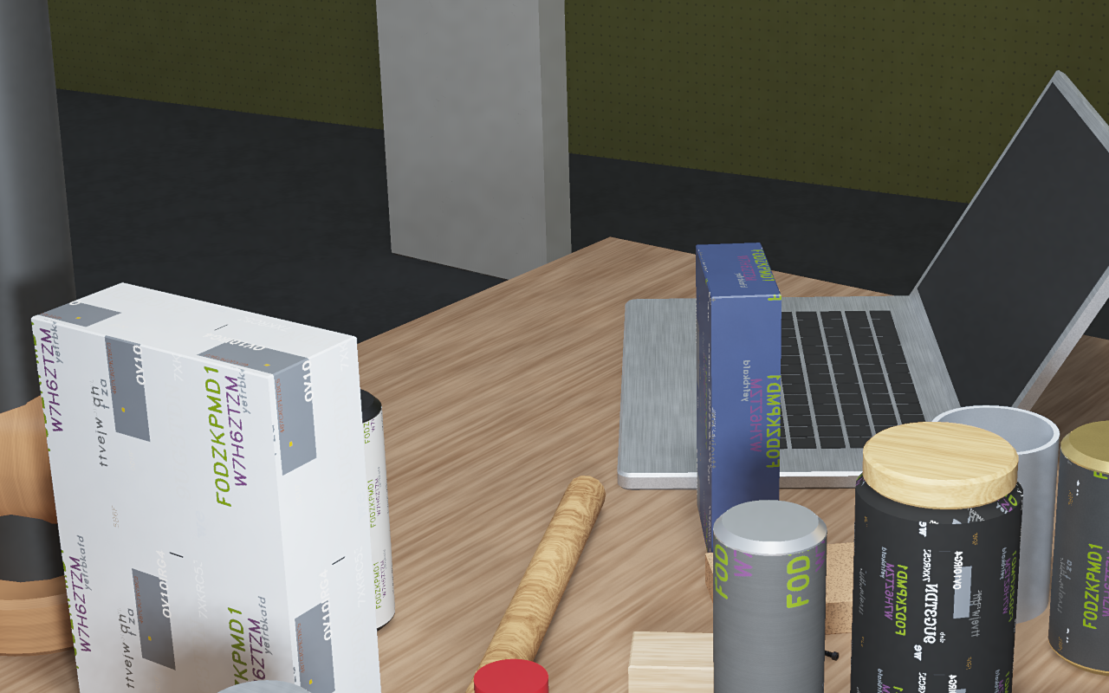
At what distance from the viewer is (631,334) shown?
4.981 feet

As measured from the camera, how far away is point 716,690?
3.137 ft

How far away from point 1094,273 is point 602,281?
52.7 centimetres

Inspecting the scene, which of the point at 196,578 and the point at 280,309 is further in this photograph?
the point at 280,309

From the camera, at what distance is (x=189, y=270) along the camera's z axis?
381.6 cm

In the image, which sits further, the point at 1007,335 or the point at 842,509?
the point at 1007,335

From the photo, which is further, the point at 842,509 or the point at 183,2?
the point at 183,2

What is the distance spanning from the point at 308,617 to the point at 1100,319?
2.692 metres

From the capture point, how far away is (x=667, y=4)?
168.60 inches

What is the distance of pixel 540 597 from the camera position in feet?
3.611

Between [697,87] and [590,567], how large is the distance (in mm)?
3214

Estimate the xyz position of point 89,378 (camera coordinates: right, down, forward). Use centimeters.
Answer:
(-22.5, 1.6, 96.6)

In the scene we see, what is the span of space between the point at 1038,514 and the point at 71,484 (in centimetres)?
51.4

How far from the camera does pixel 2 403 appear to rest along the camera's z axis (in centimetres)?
107.7

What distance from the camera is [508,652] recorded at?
104.2cm

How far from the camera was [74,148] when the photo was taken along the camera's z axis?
4.705 metres

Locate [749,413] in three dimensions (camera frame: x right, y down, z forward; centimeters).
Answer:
(11.1, 3.8, 113.4)
